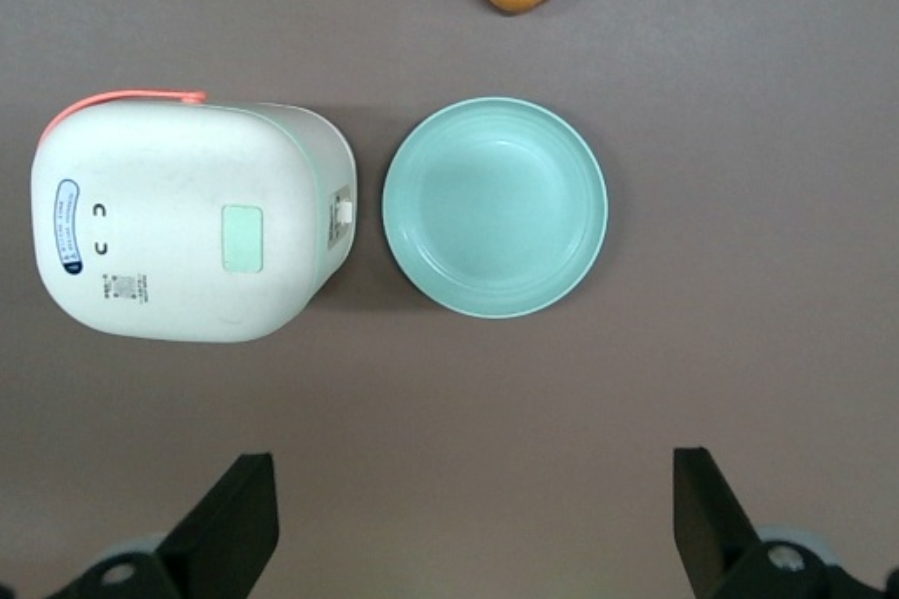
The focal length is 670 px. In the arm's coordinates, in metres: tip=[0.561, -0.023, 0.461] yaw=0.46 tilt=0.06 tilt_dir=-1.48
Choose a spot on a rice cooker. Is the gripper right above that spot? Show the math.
Rice cooker: pixel (187, 222)
Where the gripper would land: (526, 176)
Gap right in the image: about -0.215 m
Gap up in the image: about -0.001 m
Image right, in the arm's axes = (cos(yaw), sin(yaw)) = (cos(0.46), sin(0.46)) = (0.896, 0.444)
Image up, in the arm's axes = (-sin(yaw), cos(yaw)) = (-0.444, 0.896)
Move = gap right * image right + gap up * image up = -0.215 * (0.896, 0.444) + (-0.001) * (-0.444, 0.896) = (-0.192, -0.096) m
Target = tip + move = (0.561, -0.023) + (-0.192, -0.096) = (0.369, -0.119) m
Distance to move = sqrt((-0.192)^2 + (-0.096)^2) = 0.215 m
Lined up (within 0.02 m)? 0.215 >= 0.02, so no
